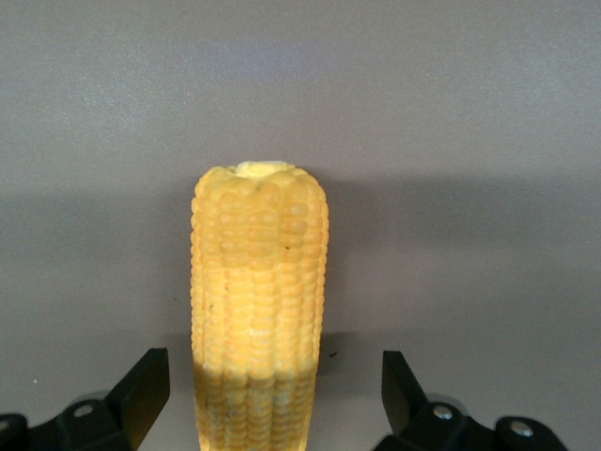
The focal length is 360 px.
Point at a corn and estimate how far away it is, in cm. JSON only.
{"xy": [259, 213], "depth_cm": 11.4}
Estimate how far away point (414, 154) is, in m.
0.151
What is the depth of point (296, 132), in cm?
14.9
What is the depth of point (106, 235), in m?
0.158
